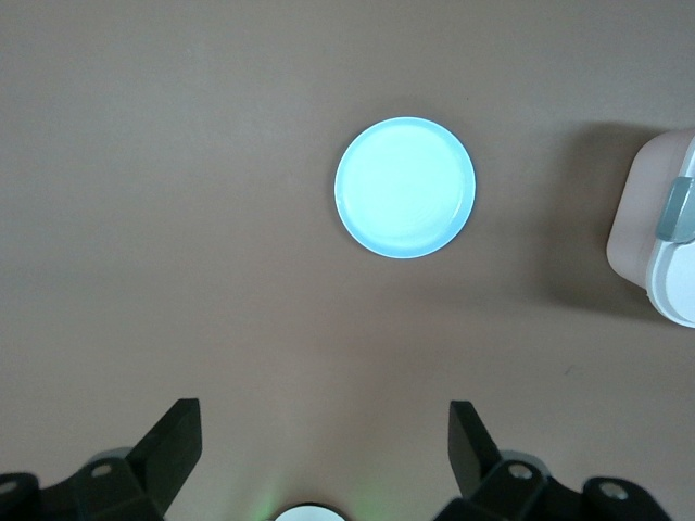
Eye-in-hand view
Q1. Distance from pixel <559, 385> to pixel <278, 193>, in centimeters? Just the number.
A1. 50.2

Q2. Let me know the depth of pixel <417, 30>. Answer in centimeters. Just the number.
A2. 52.7

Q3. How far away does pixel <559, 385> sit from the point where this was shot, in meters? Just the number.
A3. 0.628

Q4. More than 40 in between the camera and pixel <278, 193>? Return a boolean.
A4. false

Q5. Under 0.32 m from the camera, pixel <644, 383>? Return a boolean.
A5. false

